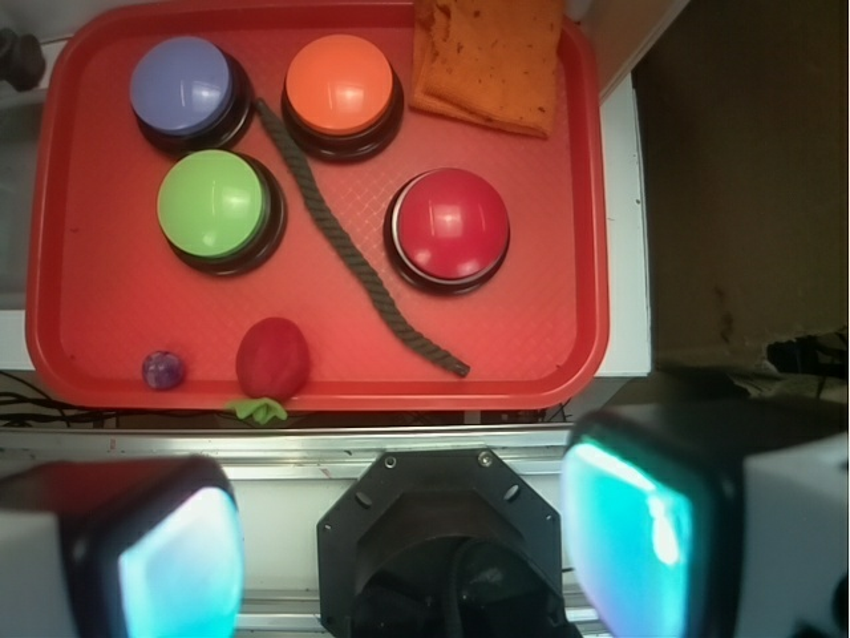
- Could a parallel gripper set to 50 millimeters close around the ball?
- Yes
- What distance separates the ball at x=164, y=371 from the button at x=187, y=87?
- 192 millimeters
